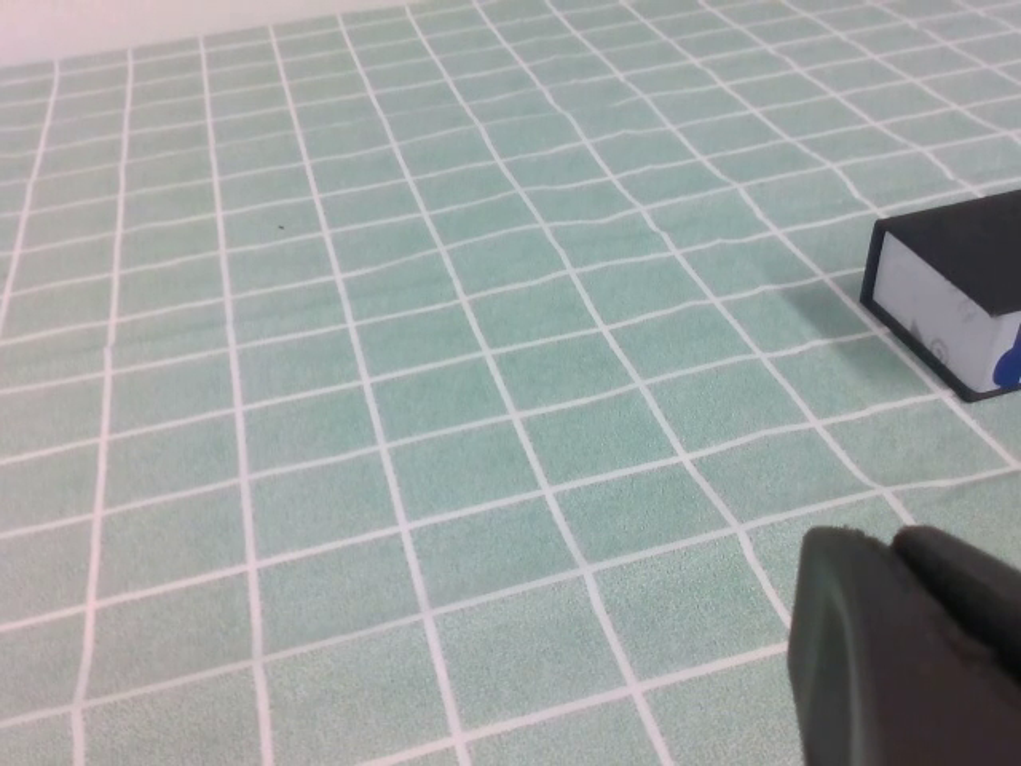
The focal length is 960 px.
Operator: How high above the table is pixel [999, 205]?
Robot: 0.036 m
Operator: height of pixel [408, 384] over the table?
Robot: 0.000 m
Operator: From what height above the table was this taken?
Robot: 0.217 m
